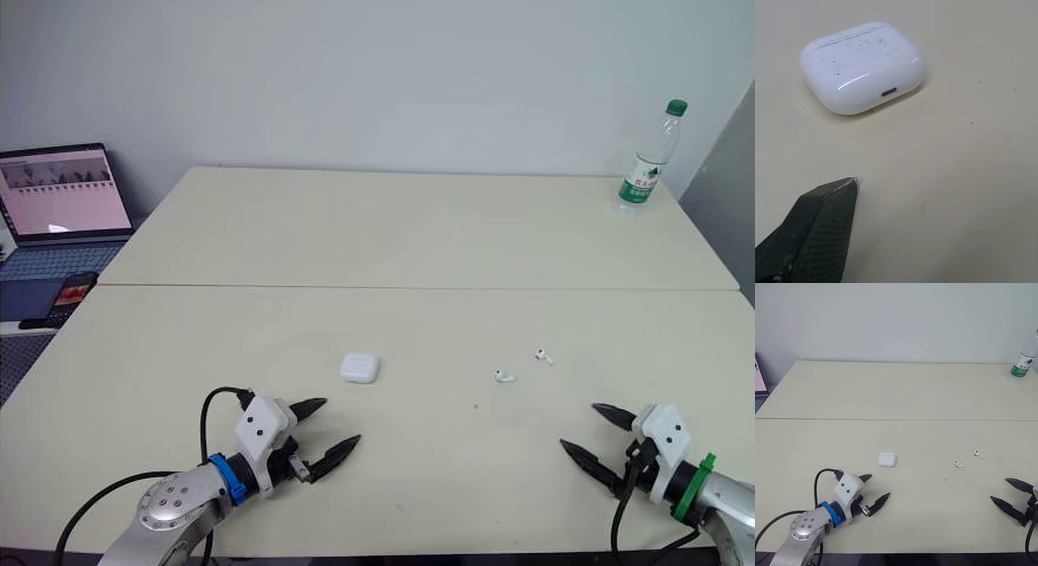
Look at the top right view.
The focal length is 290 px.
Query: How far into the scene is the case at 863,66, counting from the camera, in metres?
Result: Looks like 0.118 metres.
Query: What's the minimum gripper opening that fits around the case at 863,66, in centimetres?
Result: Approximately 5.0 centimetres.
